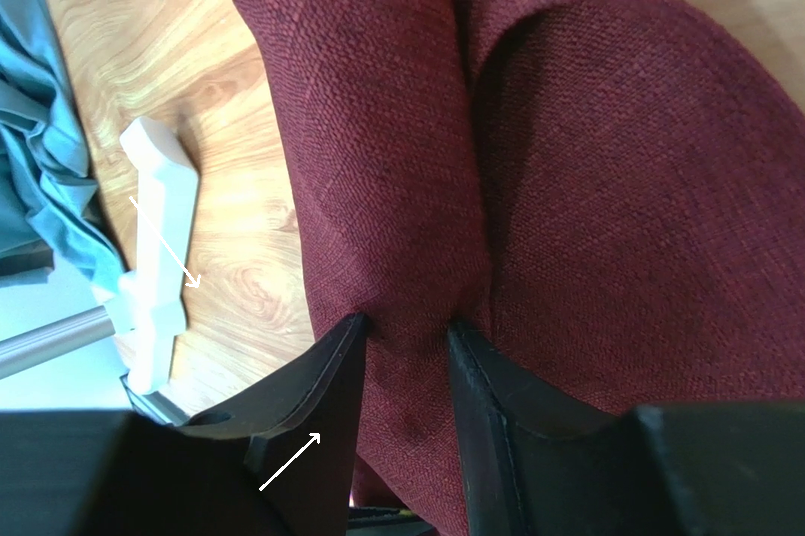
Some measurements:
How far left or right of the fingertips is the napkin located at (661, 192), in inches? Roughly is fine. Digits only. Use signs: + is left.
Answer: -2
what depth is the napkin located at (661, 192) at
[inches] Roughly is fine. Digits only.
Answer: 4
